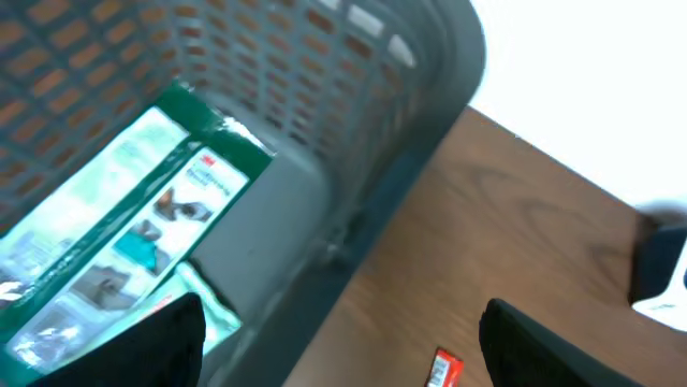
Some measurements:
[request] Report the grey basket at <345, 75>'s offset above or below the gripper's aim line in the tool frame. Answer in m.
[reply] Up by 0.03 m
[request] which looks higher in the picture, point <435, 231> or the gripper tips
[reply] Point <435, 231>
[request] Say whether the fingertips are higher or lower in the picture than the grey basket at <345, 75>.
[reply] Lower
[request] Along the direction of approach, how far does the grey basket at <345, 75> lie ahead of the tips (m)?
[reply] Roughly 0.22 m
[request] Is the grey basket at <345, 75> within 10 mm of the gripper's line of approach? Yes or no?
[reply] No
